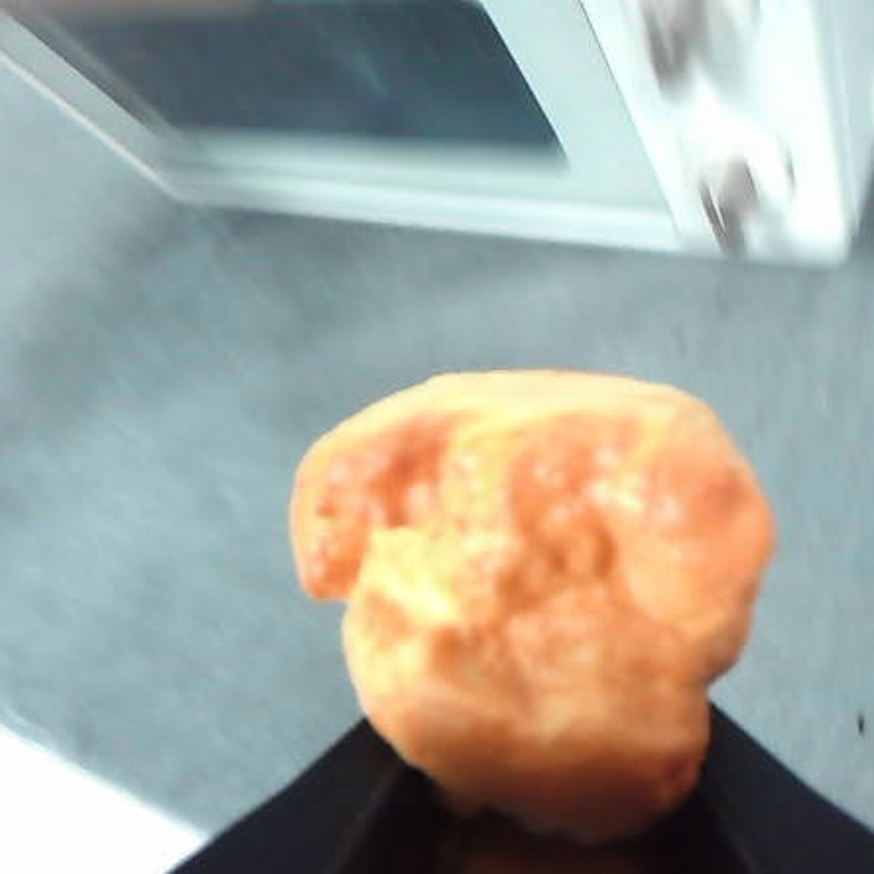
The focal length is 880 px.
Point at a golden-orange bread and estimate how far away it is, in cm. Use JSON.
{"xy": [534, 579], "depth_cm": 7.9}
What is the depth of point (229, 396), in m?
0.46
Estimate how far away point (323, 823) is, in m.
0.08
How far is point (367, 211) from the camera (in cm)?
44.1
